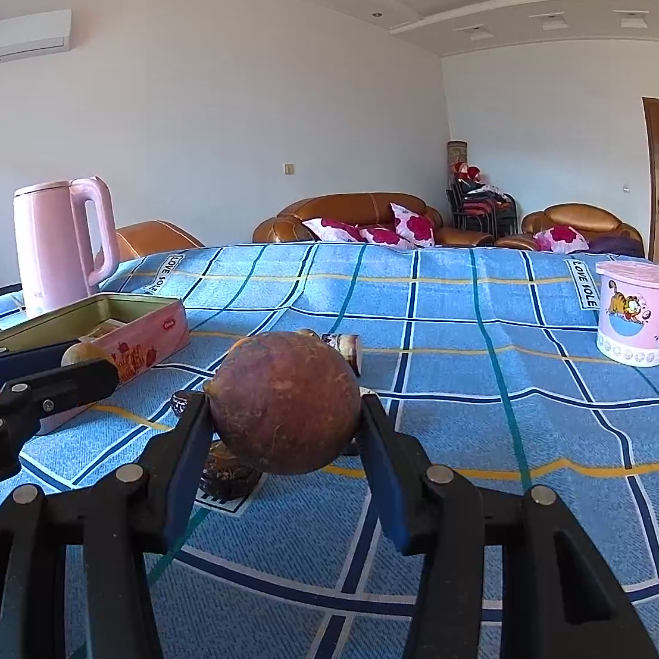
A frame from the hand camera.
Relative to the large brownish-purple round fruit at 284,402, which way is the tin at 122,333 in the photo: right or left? Left.
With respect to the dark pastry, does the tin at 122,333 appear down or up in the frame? Up.
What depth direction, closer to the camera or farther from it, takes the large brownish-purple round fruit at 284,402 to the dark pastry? Farther.
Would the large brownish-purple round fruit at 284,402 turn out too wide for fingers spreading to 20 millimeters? Yes.
